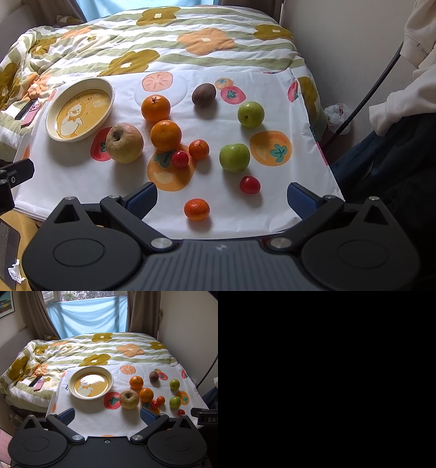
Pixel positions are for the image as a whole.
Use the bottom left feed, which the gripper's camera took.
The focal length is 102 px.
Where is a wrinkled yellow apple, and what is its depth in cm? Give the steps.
Location: (129, 398)
Opposite edges: (119, 399), (139, 399)
Apparent size = 139 - 119 = 20 px
Actual size ≈ 7.1 cm
Depth = focal length · actual size / apparent size = 102 · 7.1 / 20 = 36.2 cm
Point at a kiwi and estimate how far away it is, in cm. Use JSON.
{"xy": [154, 376], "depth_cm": 44.7}
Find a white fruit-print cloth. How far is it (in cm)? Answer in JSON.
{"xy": [95, 413], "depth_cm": 37.1}
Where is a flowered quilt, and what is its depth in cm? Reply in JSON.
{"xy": [95, 351], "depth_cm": 101.6}
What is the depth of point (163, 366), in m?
0.542
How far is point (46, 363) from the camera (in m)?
0.943
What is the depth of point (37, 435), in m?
0.054
